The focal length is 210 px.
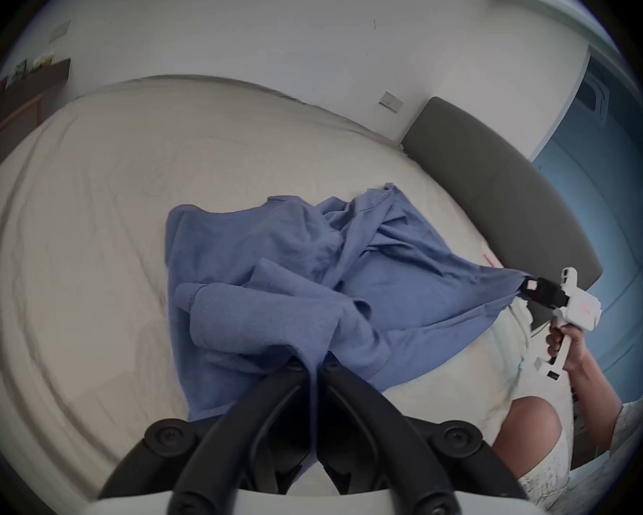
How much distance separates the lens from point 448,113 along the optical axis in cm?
96.0

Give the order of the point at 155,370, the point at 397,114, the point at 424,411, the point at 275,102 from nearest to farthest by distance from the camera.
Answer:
the point at 155,370
the point at 424,411
the point at 275,102
the point at 397,114

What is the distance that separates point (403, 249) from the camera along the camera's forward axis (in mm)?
322

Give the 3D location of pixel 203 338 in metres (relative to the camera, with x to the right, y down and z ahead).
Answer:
(-0.068, 0.047, 0.101)

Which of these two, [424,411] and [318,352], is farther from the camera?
[424,411]

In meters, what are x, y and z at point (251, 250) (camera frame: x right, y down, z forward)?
(-0.062, -0.006, 0.177)

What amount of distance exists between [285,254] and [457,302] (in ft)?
1.105

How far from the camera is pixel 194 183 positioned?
9.30 inches

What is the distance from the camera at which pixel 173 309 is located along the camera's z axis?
12.5cm

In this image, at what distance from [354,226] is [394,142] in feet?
4.586

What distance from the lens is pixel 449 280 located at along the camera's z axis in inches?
14.44

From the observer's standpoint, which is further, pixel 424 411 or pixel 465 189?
pixel 465 189

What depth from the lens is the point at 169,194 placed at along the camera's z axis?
20.7cm

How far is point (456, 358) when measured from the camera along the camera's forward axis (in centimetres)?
25.6

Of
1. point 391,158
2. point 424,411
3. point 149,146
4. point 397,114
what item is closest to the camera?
point 424,411

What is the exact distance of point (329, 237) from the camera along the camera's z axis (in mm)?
217

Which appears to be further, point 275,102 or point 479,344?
point 275,102

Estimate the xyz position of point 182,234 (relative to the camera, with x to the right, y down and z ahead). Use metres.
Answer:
(-0.125, -0.022, 0.160)

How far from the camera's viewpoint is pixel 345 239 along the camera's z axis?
0.238 meters

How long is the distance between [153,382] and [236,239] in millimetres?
146

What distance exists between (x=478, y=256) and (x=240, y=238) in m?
0.791

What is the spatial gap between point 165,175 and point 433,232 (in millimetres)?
563

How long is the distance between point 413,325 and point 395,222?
232 mm
